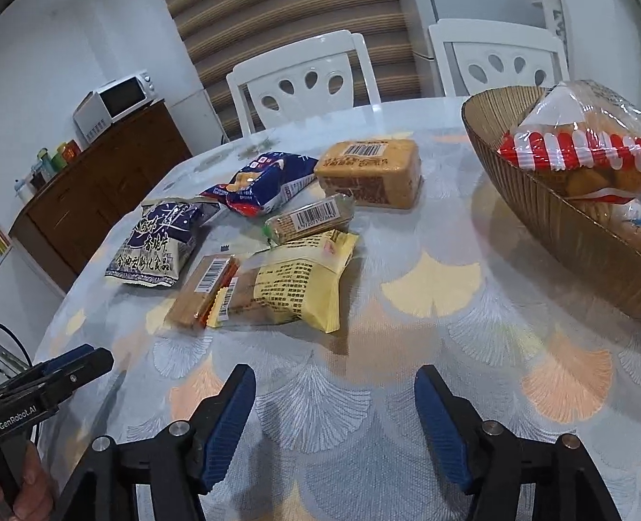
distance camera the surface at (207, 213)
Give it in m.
0.261 m

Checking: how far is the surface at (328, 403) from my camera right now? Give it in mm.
120 mm

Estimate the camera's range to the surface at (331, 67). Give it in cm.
59.1 cm

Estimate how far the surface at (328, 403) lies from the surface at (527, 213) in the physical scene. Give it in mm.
124 mm

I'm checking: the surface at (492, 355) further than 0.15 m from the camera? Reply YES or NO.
NO

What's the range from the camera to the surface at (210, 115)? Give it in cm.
164.9 cm

